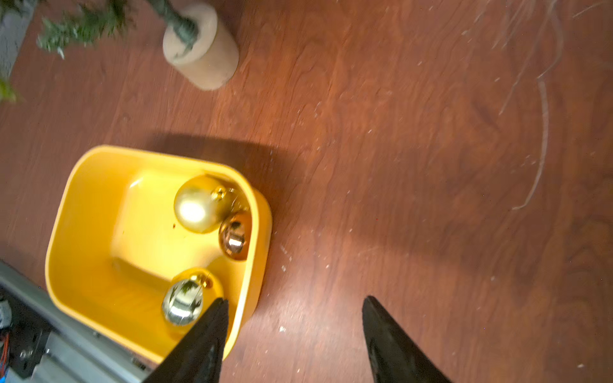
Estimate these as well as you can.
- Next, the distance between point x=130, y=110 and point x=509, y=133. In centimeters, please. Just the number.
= 46
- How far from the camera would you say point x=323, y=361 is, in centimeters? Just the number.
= 21
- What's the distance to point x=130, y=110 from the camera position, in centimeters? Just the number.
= 33
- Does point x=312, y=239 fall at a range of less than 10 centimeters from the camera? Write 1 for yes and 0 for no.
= 0
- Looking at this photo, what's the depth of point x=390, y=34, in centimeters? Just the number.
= 23
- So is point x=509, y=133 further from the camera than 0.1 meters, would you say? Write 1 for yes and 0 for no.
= 1
